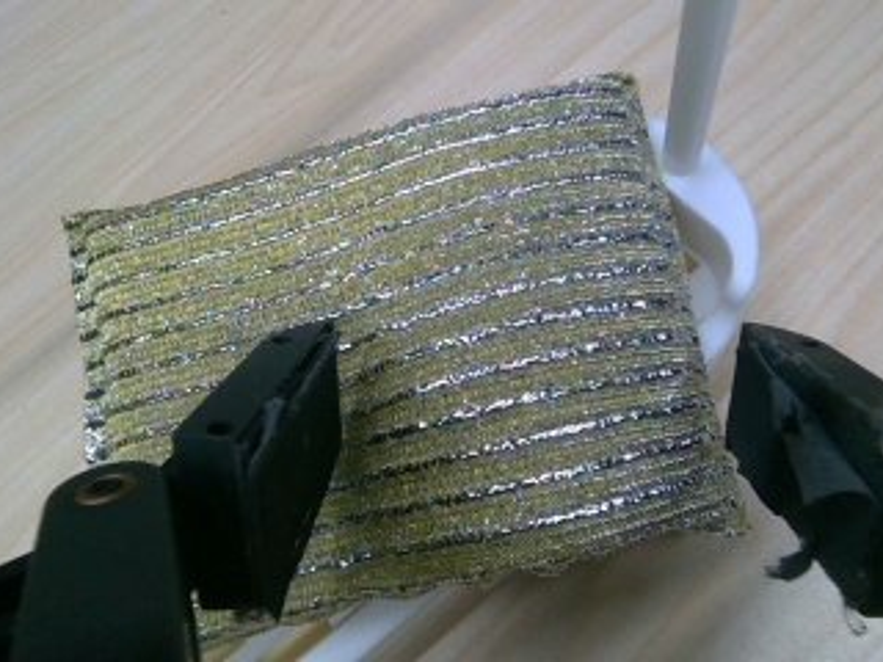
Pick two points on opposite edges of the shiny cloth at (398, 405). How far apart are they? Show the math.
True size: about 8.6 cm
Opposite edges: (339, 142), (438, 583)
Size in the image = sqrt((438 - 339)^2 + (583 - 142)^2) = 452 px
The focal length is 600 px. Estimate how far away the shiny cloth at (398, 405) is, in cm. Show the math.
Distance from the camera = focal length * true size / size in the image = 600 * 8.6 / 452 = 11.4 cm
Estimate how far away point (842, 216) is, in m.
0.140
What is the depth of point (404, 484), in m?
0.101
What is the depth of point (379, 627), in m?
0.113
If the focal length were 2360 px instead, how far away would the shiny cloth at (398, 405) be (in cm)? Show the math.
Distance from the camera = focal length * true size / size in the image = 2360 * 8.6 / 452 = 44.9 cm
